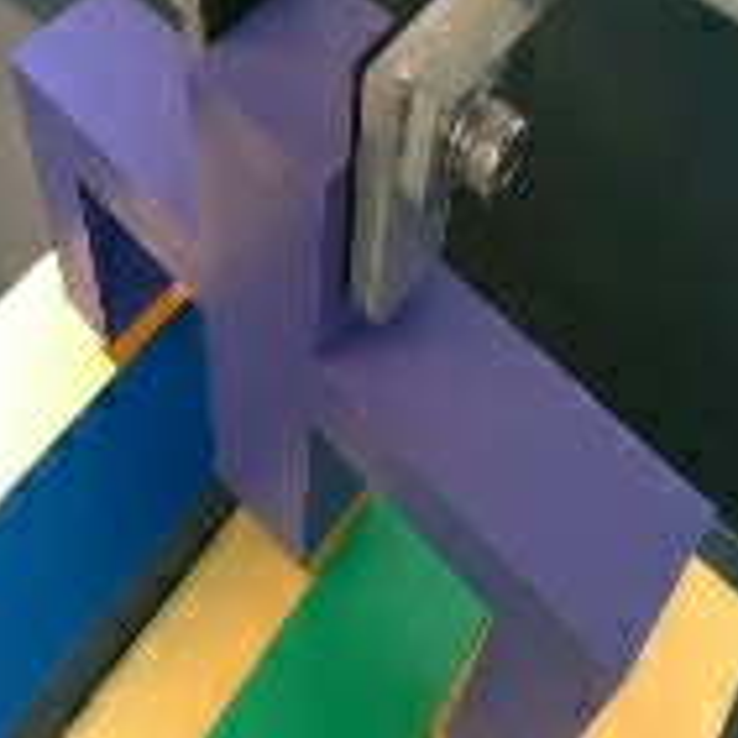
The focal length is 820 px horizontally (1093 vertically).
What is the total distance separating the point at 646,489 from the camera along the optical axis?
5.72 inches

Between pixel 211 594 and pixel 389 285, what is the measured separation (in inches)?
4.44

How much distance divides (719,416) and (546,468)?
0.623ft

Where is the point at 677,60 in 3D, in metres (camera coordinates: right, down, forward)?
(0.095, -0.072, 0.267)

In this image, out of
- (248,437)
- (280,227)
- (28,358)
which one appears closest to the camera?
(280,227)

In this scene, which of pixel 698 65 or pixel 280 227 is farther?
pixel 698 65

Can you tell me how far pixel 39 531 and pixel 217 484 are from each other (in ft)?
0.15

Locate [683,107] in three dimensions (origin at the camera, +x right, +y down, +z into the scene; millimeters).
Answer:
(99, -63, 273)

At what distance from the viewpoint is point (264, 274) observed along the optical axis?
0.14 m

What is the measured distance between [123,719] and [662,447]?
0.710 ft

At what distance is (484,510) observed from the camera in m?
0.14

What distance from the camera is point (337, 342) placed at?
0.15 meters

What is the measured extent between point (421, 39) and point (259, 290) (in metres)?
0.05

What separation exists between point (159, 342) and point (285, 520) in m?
0.06

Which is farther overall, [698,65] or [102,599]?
[698,65]

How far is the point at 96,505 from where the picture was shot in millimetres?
203

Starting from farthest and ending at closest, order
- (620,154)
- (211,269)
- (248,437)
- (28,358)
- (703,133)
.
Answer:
1. (620,154)
2. (703,133)
3. (28,358)
4. (248,437)
5. (211,269)

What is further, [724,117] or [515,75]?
[515,75]

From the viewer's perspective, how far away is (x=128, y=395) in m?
0.22

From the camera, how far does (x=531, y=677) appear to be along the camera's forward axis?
0.15 m

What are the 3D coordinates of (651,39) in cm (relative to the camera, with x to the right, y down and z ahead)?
(8.7, -7.8, 26.7)

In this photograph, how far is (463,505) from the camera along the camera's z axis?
0.14 m

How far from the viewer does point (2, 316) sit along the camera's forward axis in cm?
25.5
